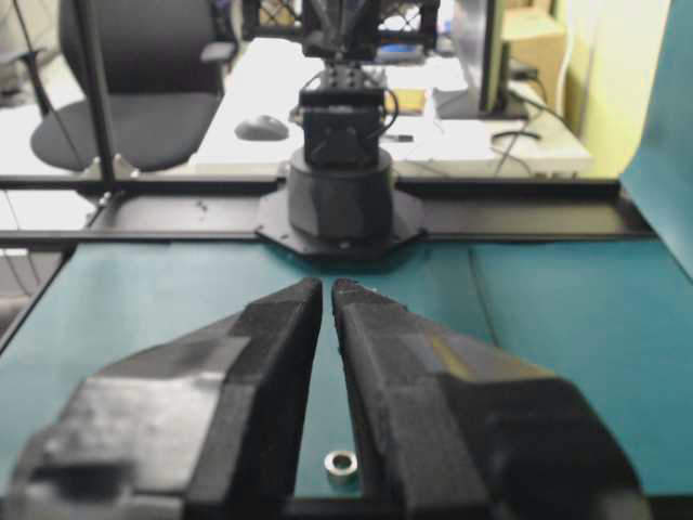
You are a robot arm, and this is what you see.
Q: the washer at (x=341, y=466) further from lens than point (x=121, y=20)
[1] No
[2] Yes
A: [1] No
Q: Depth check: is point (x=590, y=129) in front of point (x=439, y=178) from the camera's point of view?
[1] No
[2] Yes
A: [1] No
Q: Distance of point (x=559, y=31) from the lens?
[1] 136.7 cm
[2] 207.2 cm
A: [2] 207.2 cm
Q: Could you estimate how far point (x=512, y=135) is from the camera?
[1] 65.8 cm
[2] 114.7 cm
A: [2] 114.7 cm
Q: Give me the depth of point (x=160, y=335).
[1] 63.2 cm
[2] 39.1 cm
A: [1] 63.2 cm
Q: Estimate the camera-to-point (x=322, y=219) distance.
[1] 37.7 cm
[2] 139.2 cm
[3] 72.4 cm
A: [3] 72.4 cm
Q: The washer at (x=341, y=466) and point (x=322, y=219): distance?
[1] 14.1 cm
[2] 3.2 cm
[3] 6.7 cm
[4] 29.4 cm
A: [4] 29.4 cm
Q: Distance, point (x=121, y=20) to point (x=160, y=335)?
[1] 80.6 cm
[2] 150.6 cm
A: [2] 150.6 cm
